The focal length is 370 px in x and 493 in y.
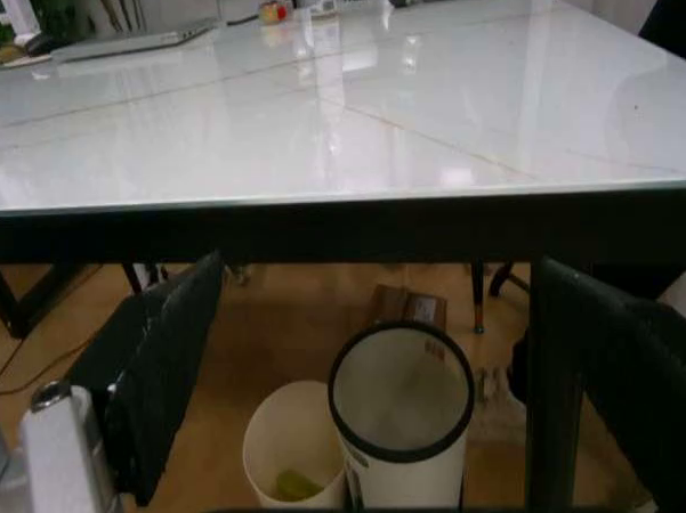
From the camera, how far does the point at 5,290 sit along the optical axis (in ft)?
4.63

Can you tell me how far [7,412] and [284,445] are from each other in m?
1.05

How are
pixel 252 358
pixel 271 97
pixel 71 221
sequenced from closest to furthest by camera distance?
pixel 71 221
pixel 271 97
pixel 252 358

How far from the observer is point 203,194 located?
0.816 feet

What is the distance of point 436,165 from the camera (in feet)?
0.76

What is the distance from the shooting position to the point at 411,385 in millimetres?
683

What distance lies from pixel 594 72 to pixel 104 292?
1834 millimetres

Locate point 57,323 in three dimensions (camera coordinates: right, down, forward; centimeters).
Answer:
(-118.4, 20.8, 151.3)

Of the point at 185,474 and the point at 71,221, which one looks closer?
the point at 71,221

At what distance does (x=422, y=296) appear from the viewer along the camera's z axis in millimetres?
1168

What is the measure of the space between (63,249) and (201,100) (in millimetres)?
189

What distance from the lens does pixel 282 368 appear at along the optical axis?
1217 millimetres

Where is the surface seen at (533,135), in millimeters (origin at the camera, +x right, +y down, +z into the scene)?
(125, -60, 243)

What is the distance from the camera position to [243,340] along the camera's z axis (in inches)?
52.15

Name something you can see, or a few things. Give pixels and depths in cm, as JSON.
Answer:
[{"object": "grey-and-white bin", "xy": [402, 413], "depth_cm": 69.5}]

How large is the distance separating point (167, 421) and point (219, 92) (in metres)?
0.39

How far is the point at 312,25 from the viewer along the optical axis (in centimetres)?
66.2

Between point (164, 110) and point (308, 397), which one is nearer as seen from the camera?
point (164, 110)
